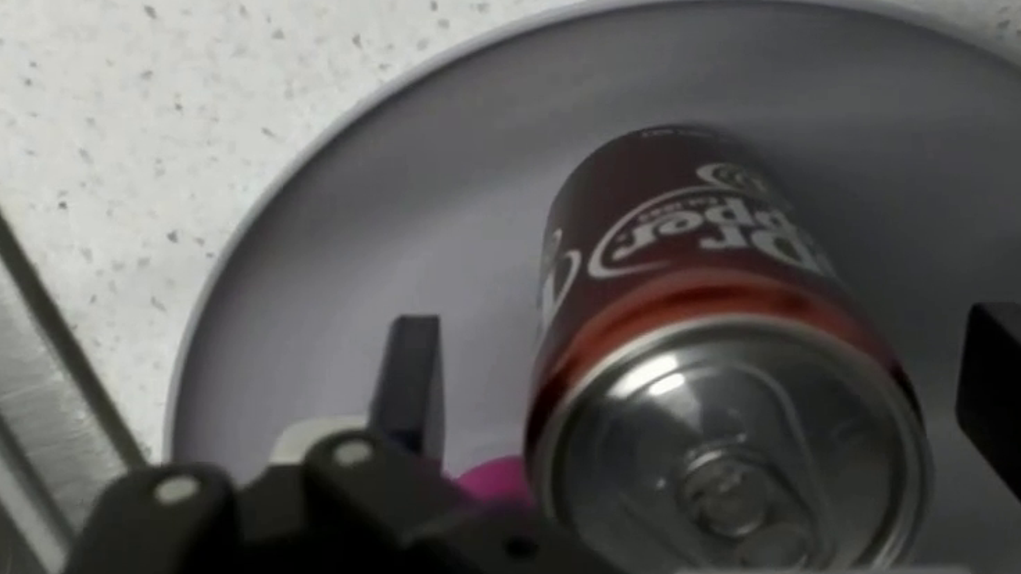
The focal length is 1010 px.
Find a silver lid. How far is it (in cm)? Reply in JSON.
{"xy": [730, 456], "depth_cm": 13.5}
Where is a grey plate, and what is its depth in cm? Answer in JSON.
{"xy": [977, 193], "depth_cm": 22.5}
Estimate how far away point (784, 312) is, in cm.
13.3
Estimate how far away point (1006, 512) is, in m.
0.256
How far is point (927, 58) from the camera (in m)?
0.211
